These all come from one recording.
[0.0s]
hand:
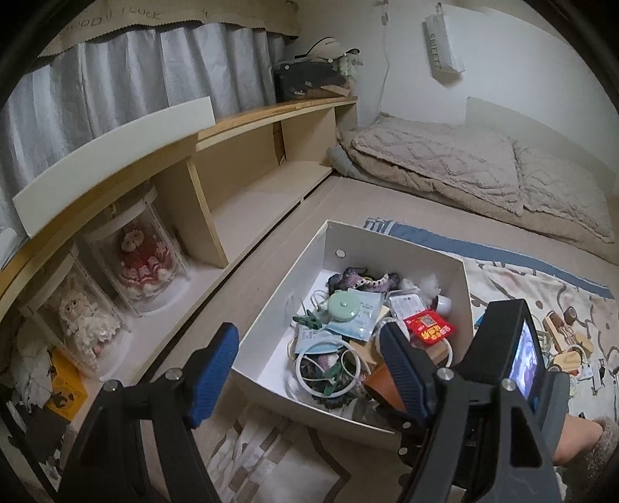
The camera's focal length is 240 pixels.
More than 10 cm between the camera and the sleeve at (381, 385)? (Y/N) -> Y
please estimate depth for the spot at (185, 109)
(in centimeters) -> 24.7 cm
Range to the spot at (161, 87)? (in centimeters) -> 42.3 cm
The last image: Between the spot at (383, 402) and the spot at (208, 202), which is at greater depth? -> The spot at (208, 202)
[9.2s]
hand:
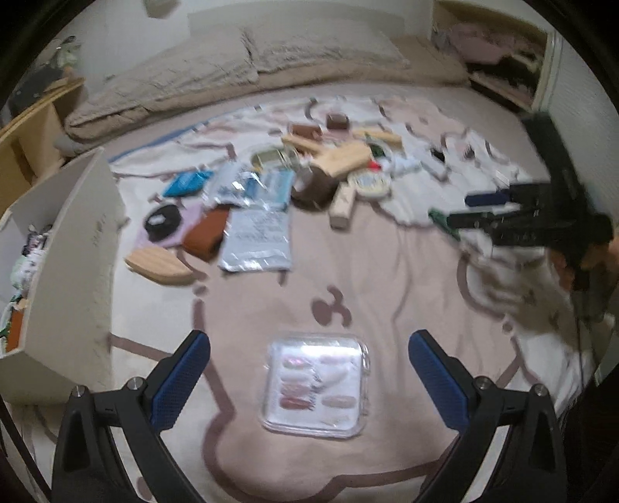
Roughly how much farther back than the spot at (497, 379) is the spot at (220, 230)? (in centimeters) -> 9.2 cm
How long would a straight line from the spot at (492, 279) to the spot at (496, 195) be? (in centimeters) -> 9.0 cm
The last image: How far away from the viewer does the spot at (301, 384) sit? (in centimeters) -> 16.1 cm
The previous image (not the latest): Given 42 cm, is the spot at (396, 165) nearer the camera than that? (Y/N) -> N
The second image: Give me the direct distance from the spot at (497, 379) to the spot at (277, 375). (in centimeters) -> 19.2 cm
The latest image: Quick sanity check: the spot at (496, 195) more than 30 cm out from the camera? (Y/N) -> N
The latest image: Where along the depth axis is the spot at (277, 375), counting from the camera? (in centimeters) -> 16.5 cm
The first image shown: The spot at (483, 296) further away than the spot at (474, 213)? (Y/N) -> N
